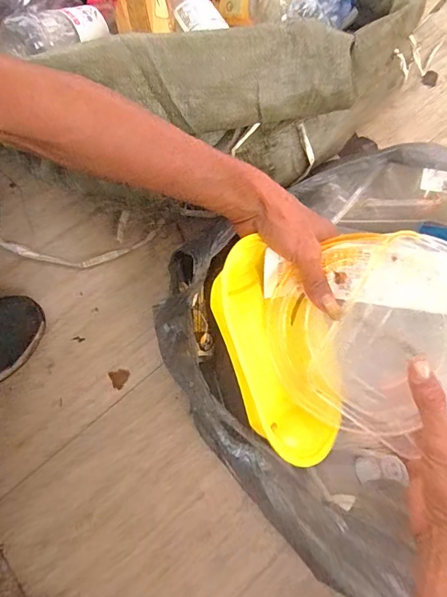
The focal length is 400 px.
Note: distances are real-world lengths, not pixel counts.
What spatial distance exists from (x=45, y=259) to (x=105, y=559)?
420 millimetres

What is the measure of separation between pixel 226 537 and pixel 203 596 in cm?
6.8

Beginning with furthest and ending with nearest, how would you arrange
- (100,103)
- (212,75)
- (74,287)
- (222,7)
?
(74,287), (222,7), (212,75), (100,103)

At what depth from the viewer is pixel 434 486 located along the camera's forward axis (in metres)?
0.323

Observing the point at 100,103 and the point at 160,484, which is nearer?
the point at 100,103

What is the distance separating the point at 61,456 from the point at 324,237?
46.9cm

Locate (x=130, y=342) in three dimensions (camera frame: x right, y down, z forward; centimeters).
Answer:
(-14.3, 6.1, 62.5)

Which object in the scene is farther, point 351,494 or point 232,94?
point 351,494

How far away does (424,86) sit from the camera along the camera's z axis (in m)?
0.775

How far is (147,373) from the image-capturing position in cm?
61.6

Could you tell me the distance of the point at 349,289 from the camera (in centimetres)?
38.4

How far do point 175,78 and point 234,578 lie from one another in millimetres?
607

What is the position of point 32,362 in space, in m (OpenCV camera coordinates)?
(-0.281, 0.088, 0.602)

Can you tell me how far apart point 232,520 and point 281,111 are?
0.531 meters

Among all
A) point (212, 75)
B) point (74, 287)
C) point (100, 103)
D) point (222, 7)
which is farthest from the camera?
point (74, 287)

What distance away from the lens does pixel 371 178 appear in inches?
21.48

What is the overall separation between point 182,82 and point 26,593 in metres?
0.632

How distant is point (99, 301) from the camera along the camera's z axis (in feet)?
2.080

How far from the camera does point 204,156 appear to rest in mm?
318

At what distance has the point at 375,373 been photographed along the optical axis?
0.384 m

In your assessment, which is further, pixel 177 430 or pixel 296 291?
pixel 177 430

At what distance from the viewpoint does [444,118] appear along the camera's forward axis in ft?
2.519

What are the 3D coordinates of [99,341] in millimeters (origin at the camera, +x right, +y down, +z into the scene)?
(-189, 60, 623)
